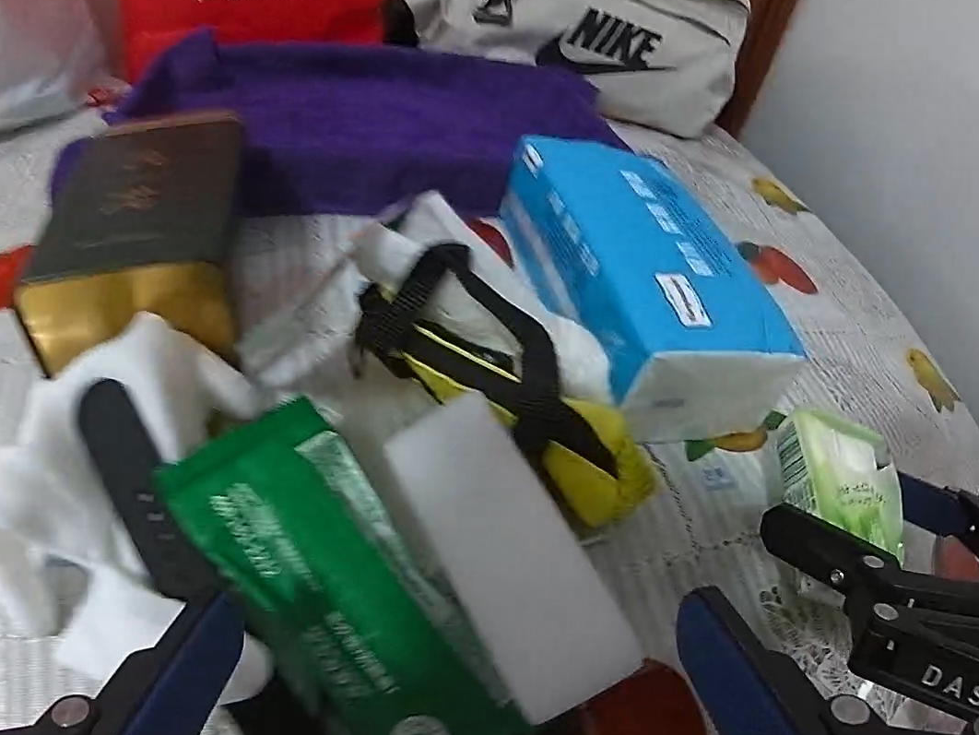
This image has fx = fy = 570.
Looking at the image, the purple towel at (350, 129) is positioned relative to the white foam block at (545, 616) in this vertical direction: up.
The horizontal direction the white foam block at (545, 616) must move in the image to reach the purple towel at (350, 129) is left.
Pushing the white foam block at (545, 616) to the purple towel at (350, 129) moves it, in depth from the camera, farther
